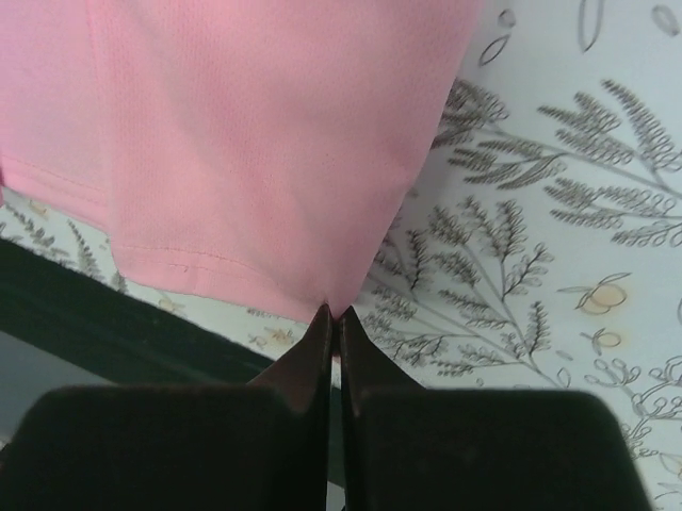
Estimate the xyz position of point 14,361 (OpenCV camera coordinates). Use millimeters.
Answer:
(-272, 84, 344)

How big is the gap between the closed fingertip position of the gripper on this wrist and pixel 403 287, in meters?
0.03

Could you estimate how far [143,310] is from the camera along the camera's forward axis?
0.22 m

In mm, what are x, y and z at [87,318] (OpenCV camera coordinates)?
(-152, 35, 249)

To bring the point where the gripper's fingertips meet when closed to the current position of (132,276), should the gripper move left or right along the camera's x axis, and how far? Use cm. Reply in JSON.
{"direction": "left", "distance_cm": 8.0}

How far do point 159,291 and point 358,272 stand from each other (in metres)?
0.12

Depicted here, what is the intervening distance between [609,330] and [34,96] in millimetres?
207

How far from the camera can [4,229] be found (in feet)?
0.70

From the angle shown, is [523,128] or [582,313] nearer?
[523,128]

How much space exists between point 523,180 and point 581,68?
3.0 cm

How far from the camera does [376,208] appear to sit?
0.388 feet

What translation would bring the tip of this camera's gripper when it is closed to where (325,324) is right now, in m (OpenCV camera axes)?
(-0.003, -0.001, -0.029)

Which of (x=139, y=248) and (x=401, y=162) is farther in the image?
(x=139, y=248)

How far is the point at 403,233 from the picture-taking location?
13.7cm

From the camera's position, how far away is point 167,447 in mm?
31

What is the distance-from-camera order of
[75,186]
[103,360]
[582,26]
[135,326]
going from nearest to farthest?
[582,26] < [75,186] < [135,326] < [103,360]

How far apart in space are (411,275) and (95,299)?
18.2 centimetres

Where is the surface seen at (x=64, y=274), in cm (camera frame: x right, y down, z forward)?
(-14.9, 0.8, 22.3)

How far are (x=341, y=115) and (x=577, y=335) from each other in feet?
0.35

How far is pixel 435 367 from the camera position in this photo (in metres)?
0.18

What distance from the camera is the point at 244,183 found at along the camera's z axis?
0.417 feet

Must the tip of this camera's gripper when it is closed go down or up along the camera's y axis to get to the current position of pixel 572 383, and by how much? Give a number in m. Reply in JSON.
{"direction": "down", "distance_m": 0.028}

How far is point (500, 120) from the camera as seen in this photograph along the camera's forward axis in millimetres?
105

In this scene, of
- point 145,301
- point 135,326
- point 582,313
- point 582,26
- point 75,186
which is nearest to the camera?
point 582,26

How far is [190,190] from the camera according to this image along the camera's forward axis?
0.14 meters

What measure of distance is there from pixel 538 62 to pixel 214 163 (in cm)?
9.1

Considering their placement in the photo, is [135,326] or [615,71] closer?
[615,71]
